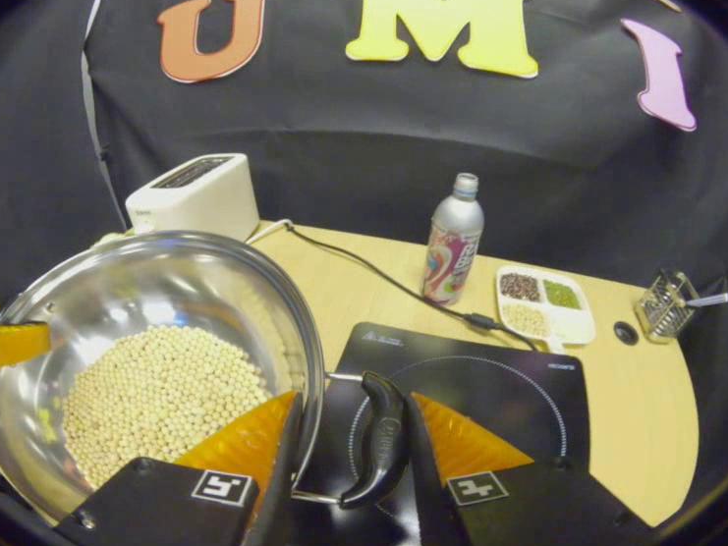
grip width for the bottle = 6.4 cm
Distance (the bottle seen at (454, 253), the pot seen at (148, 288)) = 34.5 cm
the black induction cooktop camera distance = 26.4 cm
